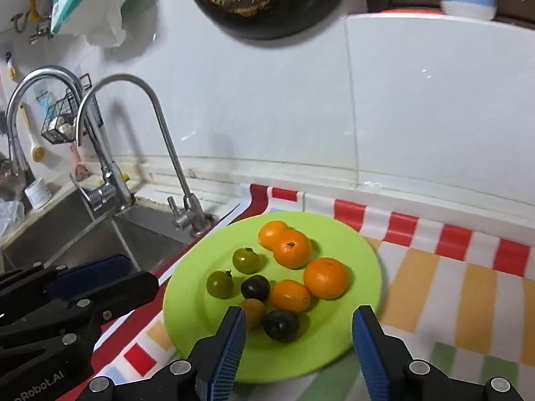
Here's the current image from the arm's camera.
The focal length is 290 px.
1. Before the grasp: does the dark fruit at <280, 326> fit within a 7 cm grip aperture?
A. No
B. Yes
B. Yes
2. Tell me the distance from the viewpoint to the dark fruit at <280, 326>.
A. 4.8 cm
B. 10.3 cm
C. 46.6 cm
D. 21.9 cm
D. 21.9 cm
